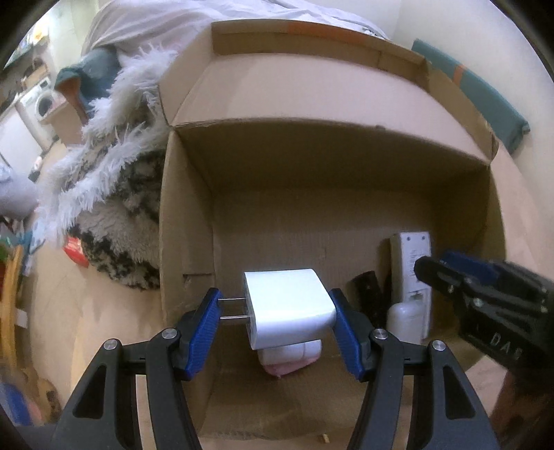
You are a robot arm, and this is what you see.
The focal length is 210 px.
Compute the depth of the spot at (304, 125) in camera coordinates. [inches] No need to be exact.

4 in.

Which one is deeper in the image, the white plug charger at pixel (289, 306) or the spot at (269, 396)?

The spot at (269, 396).

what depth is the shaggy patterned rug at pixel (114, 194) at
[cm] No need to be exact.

15 cm.

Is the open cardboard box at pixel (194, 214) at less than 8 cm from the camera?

No.

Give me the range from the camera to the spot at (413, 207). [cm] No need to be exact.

22 cm.

